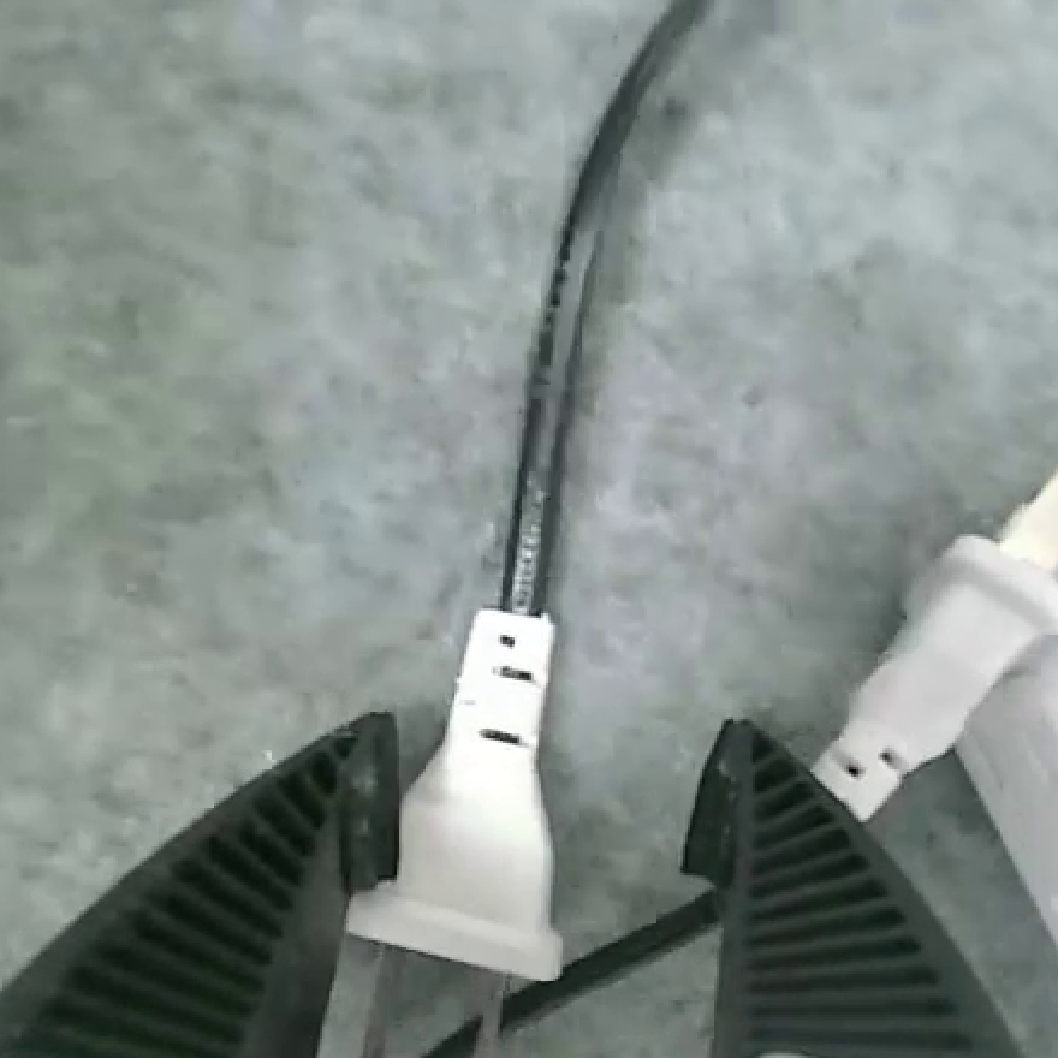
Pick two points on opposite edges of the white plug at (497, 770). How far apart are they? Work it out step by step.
True span ~ 4.2 cm
Opposite edges: (449, 958), (537, 618)
Span in the image = sqrt((537 - 449)**2 + (958 - 618)**2) = 351 px
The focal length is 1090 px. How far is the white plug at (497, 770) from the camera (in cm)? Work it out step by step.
Depth = focal length * true span / span in the image = 1090 * 4.2 / 351 = 13.0 cm
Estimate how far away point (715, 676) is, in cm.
14.4
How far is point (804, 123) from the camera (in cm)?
14.2
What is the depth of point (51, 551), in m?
0.131
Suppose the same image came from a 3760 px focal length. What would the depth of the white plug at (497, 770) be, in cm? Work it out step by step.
Depth = focal length * true span / span in the image = 3760 * 4.2 / 351 = 45.0 cm
